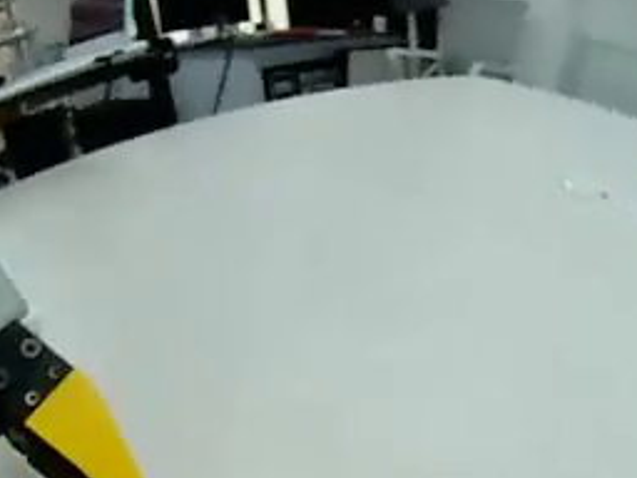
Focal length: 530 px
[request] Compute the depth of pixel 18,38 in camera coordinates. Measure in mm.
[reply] 3380 mm.
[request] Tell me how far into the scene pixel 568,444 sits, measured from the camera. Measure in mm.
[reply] 168 mm.
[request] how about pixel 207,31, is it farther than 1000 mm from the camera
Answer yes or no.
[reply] Yes.
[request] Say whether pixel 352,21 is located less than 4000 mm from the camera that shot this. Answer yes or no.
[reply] Yes.
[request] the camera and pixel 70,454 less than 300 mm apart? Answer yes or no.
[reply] Yes.
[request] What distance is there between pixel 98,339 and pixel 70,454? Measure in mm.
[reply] 132 mm.
